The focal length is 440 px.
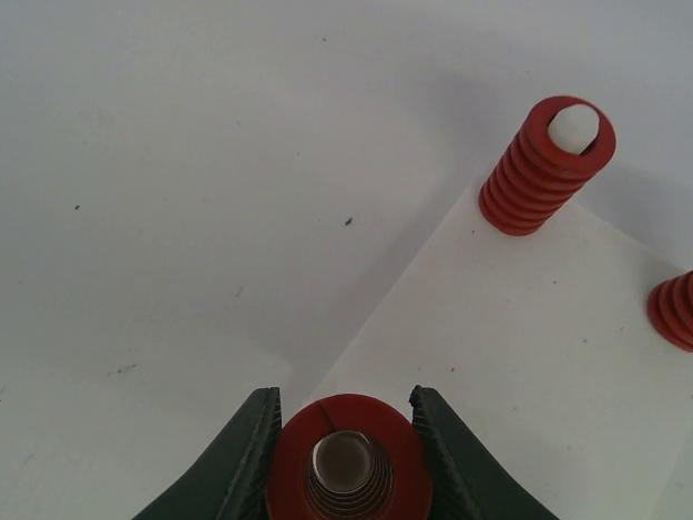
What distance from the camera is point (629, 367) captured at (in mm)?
172

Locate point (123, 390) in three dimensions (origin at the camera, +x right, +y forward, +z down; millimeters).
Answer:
(-89, 172, 52)

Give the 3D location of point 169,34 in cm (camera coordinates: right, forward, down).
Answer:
(-9.6, 23.4, -12.2)

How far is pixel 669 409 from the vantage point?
17.1 cm

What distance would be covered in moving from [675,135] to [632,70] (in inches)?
1.71

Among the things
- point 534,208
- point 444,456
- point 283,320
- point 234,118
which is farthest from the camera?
point 234,118

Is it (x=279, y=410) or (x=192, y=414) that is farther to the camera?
(x=192, y=414)

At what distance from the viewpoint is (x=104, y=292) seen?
0.607 feet

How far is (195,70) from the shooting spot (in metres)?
0.226

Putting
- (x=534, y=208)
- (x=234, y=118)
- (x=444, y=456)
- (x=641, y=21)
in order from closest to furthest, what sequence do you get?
(x=444, y=456) < (x=534, y=208) < (x=234, y=118) < (x=641, y=21)

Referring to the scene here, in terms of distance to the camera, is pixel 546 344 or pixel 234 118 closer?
pixel 546 344

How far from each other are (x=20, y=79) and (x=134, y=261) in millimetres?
124

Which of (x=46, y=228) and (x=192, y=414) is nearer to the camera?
(x=192, y=414)

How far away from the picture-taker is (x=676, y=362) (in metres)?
0.175

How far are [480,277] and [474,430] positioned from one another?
0.198ft

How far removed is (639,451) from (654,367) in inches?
1.32

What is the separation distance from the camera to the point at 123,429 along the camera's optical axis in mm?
167

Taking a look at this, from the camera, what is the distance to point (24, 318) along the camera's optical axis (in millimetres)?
180

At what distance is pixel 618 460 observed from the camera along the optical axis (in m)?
0.163

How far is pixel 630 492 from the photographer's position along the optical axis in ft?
0.527

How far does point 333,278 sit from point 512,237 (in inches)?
3.13

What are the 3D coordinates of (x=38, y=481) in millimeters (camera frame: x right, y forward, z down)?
(-115, 160, 83)

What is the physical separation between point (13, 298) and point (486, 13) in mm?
277
